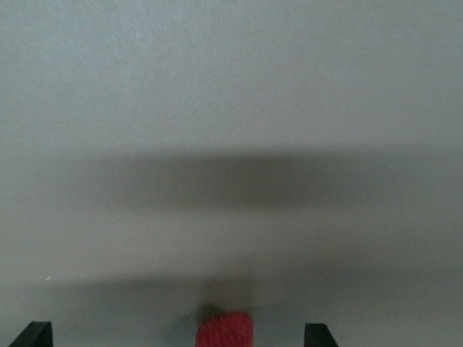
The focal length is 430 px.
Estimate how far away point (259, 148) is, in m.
0.218
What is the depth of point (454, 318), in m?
0.238
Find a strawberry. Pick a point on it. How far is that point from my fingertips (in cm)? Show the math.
Where the fingertips would meet: at (179, 332), depth ≈ 16.4 cm
Strawberry: at (226, 336), depth ≈ 21.7 cm
Ahead = object depth − fingertip depth = 21.7 − 16.4 = 5.3 cm
Right of the fingertips ≈ 2.1 cm
Down from the fingertips ≈ 2.2 cm
Straight-line distance = √(ahead² + right² + down²) = √(5.3² + 2.1² + 2.2²) = 6.1 cm
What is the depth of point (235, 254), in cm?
22.8
